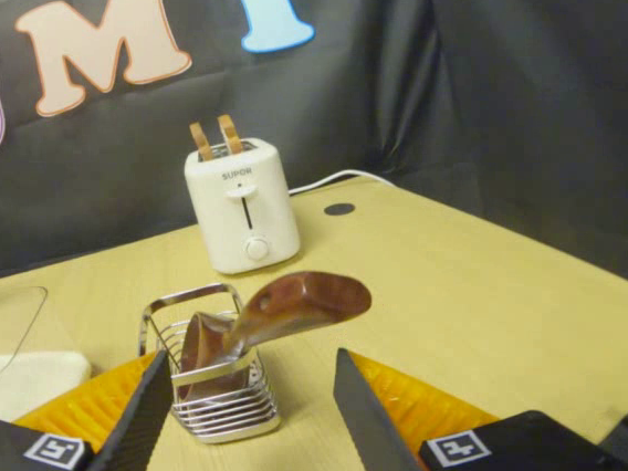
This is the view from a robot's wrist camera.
* **distance the surface at (x=121, y=187) to the surface at (x=374, y=80) (inches):** 25.4
* **which nearer the surface at (x=34, y=216) or the surface at (x=89, y=454):** surface at (x=89, y=454)
* **point-to-point distance the surface at (x=34, y=216)–the surface at (x=89, y=454) (inches):** 32.3
* **3D distance between the surface at (x=252, y=410) and the surface at (x=512, y=157) (inches):** 33.0
* **further back: the surface at (x=252, y=410) or the surface at (x=374, y=80):** surface at (x=374, y=80)
* **further back: the surface at (x=12, y=179) or the surface at (x=512, y=157):** surface at (x=512, y=157)
* **the surface at (x=121, y=187) depth (inches):** 27.0
